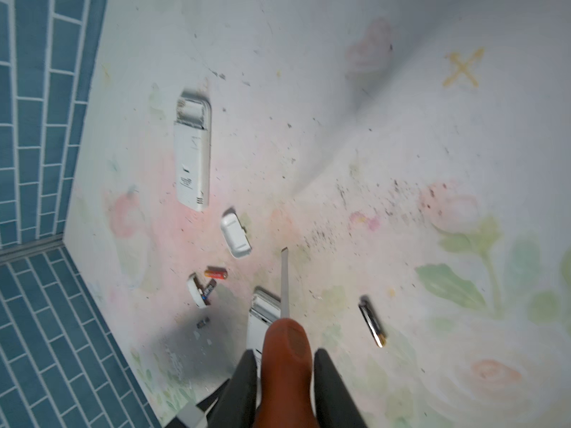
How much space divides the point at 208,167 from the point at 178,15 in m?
0.167

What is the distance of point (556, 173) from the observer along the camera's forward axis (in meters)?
0.157

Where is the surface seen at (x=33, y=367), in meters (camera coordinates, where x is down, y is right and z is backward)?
(0.399, -0.706, -0.646)

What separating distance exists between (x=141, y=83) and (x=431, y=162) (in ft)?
1.301

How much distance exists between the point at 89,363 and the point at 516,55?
108.0 cm

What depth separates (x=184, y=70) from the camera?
1.016 ft

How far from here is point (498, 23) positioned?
0.157 m

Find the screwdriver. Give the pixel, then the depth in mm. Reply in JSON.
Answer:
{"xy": [285, 341], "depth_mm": 88}

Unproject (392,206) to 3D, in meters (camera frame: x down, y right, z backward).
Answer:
(-0.006, 0.093, -0.214)

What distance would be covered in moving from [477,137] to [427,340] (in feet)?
0.549

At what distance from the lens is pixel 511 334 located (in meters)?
0.187

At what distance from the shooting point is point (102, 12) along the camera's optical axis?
15.52 inches

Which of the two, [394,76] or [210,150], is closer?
[394,76]

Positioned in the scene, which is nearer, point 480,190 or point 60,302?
point 480,190

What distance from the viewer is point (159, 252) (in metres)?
0.454

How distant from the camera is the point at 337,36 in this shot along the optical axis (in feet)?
0.680

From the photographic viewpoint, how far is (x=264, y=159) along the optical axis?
0.274 metres

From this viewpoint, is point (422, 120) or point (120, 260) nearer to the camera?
point (422, 120)
